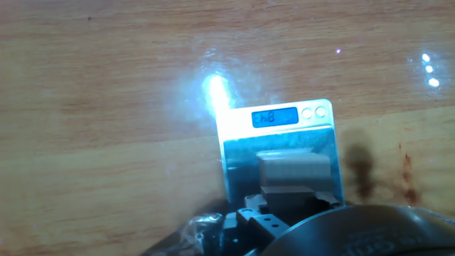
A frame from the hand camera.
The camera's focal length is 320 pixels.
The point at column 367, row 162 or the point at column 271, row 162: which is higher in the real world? The point at column 271, row 162 is higher.
